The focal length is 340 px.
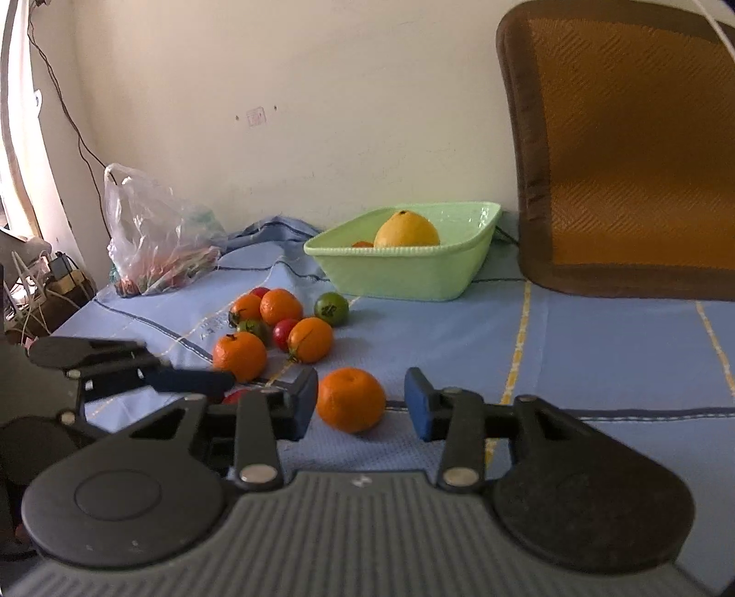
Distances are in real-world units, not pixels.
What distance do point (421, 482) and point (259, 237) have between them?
0.526 m

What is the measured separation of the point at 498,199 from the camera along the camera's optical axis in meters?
0.370

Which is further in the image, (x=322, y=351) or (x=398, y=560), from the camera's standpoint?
(x=322, y=351)

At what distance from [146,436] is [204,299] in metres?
0.380

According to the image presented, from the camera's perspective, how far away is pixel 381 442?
6.57 inches

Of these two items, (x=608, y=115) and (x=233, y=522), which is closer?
(x=233, y=522)

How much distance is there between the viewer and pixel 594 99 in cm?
23.8

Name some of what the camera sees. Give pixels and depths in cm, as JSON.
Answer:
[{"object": "brown chair cushion", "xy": [630, 152], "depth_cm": 24.7}, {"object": "green bowl", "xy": [404, 276], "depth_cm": 28.0}, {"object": "plastic bag", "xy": [156, 239], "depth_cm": 48.8}, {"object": "yellow citrus", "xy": [407, 230], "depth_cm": 30.9}]

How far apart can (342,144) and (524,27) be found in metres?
0.272

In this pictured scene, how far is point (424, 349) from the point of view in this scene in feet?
0.751

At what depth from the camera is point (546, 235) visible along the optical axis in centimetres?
32.5

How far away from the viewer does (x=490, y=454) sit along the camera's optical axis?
139 millimetres

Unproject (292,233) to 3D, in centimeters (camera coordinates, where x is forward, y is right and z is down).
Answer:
(51.7, -10.2, -9.5)

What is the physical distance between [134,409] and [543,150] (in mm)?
461

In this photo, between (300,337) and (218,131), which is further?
(218,131)

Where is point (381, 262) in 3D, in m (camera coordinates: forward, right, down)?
(0.281, 0.019, -0.027)

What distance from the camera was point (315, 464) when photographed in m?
0.163

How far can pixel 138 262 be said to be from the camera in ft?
1.583
